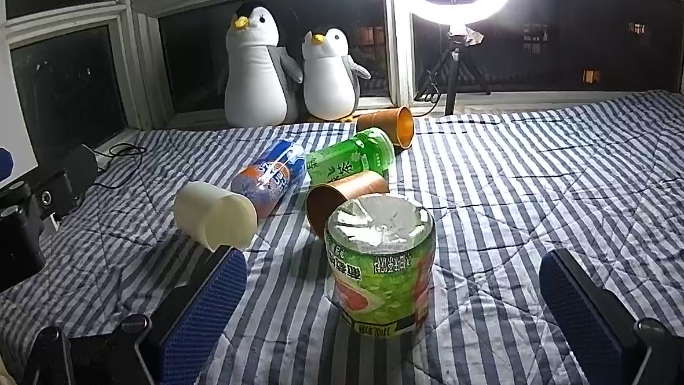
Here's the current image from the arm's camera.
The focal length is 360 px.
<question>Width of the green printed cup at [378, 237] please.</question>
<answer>roughly 8 centimetres</answer>
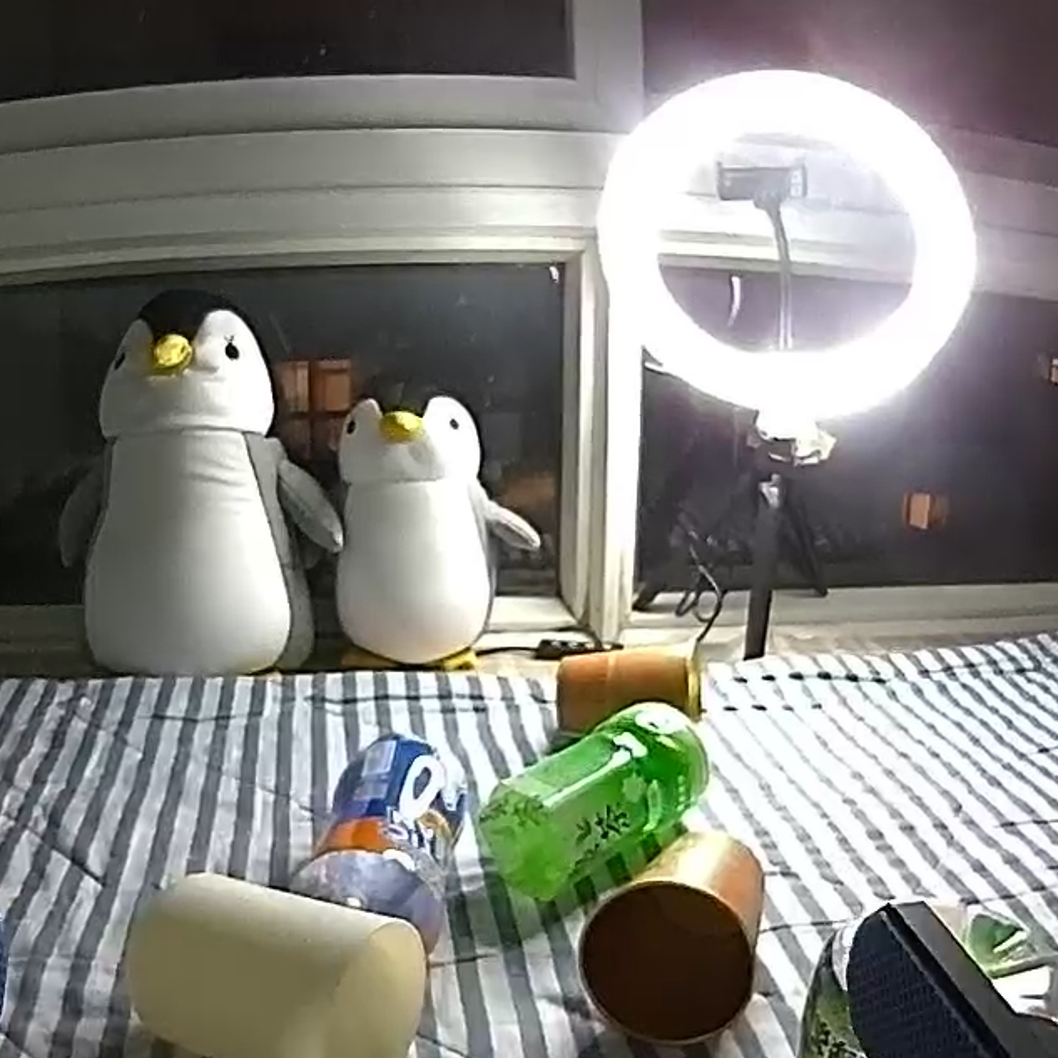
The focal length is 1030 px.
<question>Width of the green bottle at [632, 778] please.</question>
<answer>roughly 6 centimetres</answer>
